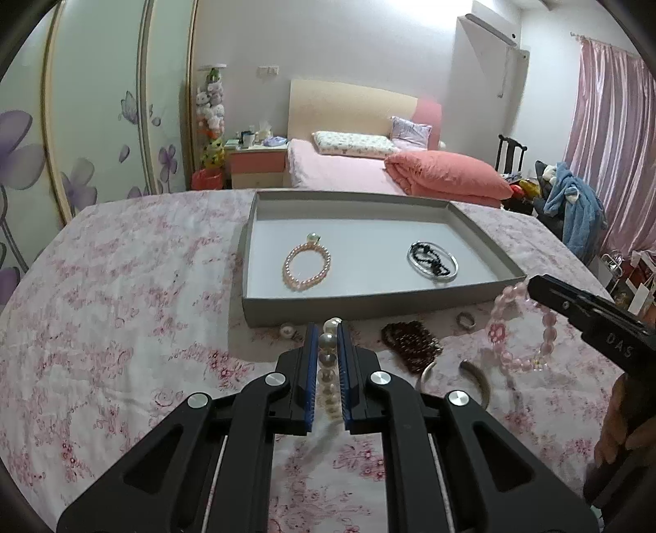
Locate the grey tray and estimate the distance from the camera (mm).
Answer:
(369, 306), 211 mm

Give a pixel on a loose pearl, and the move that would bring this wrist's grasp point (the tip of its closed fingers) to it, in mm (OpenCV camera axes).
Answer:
[287,330], offset (-32, 17, 69)

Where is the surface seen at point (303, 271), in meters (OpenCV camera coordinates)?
(-0.025, 0.005, 0.265)

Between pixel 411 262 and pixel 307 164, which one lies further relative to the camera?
pixel 307 164

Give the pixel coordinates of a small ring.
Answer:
(466, 319)

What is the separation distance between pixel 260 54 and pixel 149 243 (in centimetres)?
216.2

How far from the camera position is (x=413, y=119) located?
2.034 meters

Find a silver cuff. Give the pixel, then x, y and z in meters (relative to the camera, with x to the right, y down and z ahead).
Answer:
[476, 371], at (0.130, 0.092, 0.180)

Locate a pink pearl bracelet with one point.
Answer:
(306, 267)

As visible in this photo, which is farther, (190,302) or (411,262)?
(411,262)

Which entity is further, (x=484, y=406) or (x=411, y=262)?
(x=411, y=262)

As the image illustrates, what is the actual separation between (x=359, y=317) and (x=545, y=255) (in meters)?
0.462

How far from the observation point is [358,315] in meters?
0.217

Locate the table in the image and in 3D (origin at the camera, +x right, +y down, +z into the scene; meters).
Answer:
(123, 328), at (-0.191, 0.058, 0.175)

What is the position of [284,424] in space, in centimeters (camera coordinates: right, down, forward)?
(-1.2, 4.5, 6.2)

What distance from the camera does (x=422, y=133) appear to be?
2039mm

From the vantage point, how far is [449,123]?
7.075 ft

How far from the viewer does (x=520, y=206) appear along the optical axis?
6.244 feet

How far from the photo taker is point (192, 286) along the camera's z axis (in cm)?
23.1

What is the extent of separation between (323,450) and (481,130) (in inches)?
128.11

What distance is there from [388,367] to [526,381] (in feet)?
0.498

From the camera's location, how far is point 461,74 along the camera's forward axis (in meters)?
1.799

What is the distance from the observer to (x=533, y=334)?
219 mm
